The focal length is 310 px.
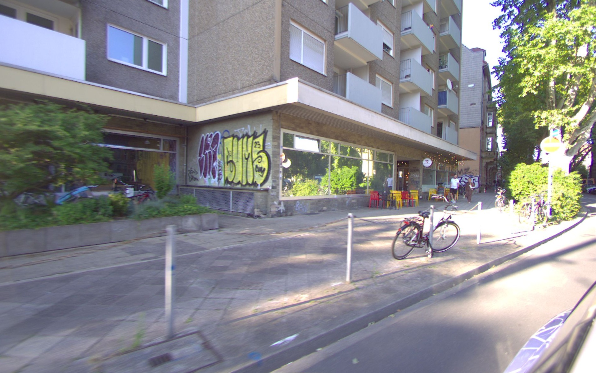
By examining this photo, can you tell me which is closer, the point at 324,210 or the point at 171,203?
the point at 171,203

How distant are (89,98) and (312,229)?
26.6ft

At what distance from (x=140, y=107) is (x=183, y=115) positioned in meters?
1.63

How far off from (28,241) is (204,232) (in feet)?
10.5

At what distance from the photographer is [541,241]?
25.4 feet

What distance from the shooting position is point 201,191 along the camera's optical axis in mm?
12315

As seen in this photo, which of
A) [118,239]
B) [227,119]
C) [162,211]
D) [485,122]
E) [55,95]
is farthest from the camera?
[485,122]

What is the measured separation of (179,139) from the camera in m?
13.7

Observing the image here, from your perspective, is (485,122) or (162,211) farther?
(485,122)

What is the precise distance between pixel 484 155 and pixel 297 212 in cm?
3976

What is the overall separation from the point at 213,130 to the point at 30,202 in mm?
6952

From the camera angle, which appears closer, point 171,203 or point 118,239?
point 118,239

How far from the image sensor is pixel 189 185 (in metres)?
12.9

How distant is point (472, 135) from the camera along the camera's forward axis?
132 ft

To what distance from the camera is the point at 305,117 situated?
11.6 m

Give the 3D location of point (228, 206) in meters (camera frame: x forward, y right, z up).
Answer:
(11.12, -2.38, -0.81)

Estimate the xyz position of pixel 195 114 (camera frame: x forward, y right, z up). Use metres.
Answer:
(12.60, -4.03, 2.68)

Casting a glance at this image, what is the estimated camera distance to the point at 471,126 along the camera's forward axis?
40.2m

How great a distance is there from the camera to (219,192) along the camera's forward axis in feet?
37.7

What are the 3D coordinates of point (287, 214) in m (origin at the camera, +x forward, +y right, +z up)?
(10.85, -0.21, -1.08)

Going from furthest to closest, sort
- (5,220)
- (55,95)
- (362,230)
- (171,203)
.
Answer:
1. (55,95)
2. (362,230)
3. (171,203)
4. (5,220)

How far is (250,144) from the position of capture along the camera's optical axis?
11.0 m

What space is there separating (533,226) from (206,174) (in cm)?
1170
